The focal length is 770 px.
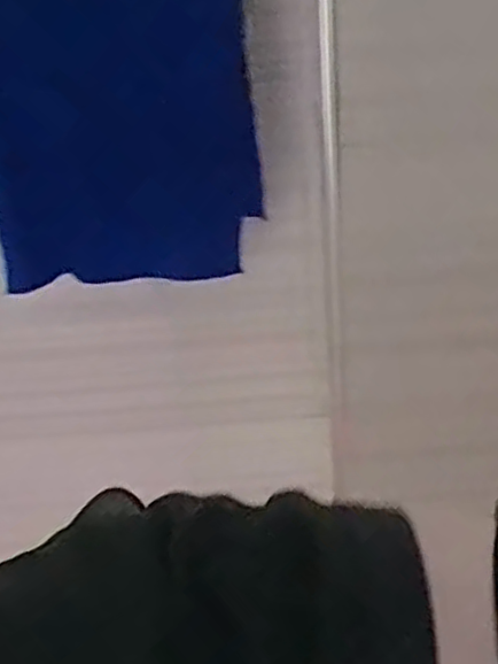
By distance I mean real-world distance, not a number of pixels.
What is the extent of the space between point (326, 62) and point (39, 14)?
28.0cm

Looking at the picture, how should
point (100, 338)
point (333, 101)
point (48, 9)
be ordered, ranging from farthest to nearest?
1. point (100, 338)
2. point (48, 9)
3. point (333, 101)

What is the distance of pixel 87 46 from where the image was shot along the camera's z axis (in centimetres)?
71.4

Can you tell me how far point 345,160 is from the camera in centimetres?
60.5

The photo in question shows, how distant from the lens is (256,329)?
97.5 cm

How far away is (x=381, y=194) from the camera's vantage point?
622 millimetres

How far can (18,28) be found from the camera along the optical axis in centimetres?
69.4

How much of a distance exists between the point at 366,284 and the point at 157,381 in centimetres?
40.7

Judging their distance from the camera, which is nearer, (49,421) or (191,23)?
(191,23)

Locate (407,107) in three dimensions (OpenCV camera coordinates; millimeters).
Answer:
(122, -172, 582)

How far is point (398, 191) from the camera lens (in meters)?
0.620

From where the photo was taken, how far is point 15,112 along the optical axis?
2.443 ft

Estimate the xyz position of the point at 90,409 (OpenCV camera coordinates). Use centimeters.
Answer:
(-20.4, 9.9, 101.1)

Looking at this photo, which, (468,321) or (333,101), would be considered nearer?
(333,101)

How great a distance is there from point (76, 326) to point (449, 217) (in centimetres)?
50.4

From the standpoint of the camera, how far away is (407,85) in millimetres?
572

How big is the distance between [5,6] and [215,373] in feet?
1.632

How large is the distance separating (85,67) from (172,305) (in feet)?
1.019

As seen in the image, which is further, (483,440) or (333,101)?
(483,440)

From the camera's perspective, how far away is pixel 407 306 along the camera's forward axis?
0.687 metres

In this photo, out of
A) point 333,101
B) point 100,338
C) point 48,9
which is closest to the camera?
point 333,101

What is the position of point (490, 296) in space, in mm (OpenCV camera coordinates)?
(213, -31, 674)

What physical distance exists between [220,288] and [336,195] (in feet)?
1.119
